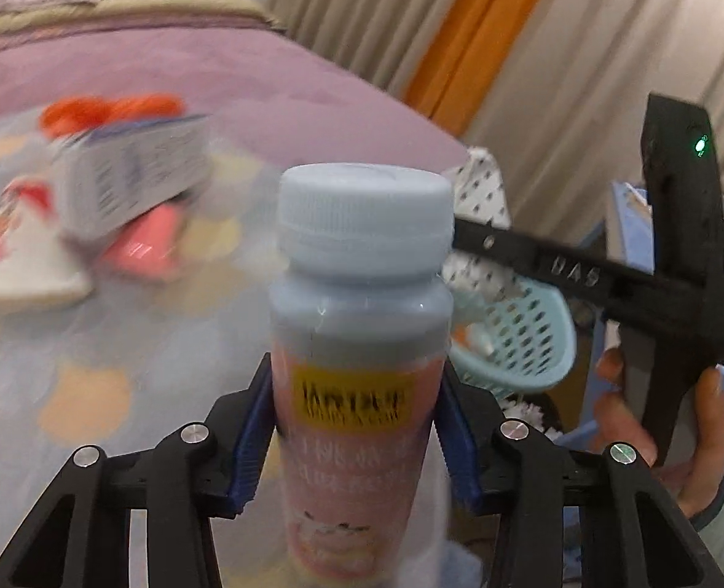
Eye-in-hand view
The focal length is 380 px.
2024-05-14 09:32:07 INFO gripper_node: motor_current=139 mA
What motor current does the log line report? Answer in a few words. 139 mA
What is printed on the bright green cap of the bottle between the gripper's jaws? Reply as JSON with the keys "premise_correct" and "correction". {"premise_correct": false, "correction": "The bottle's cap is not bright green; it is a pale whitish blue-grey, and no printing is visible on it."}
Check whether the distance from the camera to the spot at pixel (x=220, y=509) is below 1 inch. Answer yes or no. No
Work out how far the upright yogurt bottle located at (x=356, y=351) is from the camera's viewpoint. 3.1 inches
Check whether the distance from the camera to the spot at pixel (x=472, y=271) exceeds 5 inches. Answer yes or no. Yes
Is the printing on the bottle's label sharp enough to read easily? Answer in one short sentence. No, the printing on the label is blurry and hard to read.
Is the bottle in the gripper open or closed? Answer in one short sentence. The bottle is closed, with its cap on.
